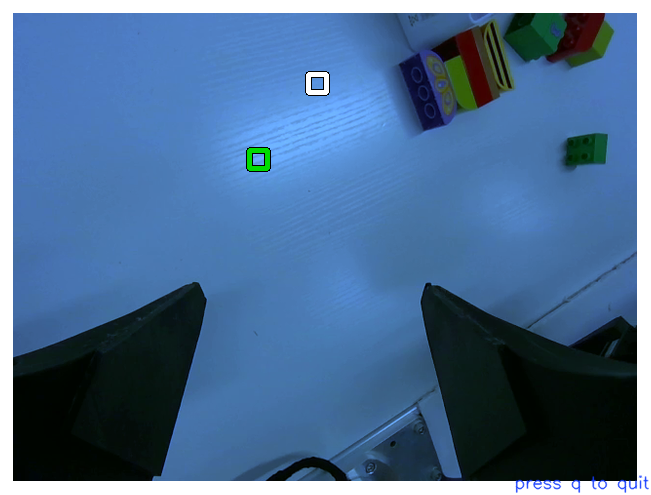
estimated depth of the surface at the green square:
30 cm
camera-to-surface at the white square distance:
31 cm
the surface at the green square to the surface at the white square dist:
8 cm
